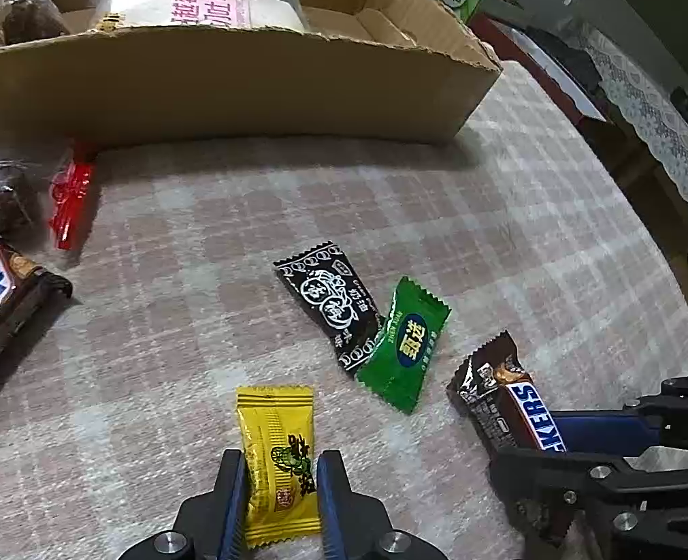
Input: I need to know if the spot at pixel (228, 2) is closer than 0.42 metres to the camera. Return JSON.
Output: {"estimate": true}
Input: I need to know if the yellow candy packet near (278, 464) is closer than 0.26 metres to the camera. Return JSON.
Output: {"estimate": true}
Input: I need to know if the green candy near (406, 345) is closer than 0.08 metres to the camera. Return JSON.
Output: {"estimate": false}
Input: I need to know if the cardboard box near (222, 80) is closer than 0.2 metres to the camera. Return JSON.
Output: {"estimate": true}
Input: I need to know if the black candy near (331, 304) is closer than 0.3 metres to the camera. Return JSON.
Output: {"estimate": true}
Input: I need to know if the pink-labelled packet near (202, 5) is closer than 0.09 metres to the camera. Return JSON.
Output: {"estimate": false}
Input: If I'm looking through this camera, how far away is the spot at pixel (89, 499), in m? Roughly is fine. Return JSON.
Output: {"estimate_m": 0.09}
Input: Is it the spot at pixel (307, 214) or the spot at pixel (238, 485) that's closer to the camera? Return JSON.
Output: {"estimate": "spot at pixel (238, 485)"}
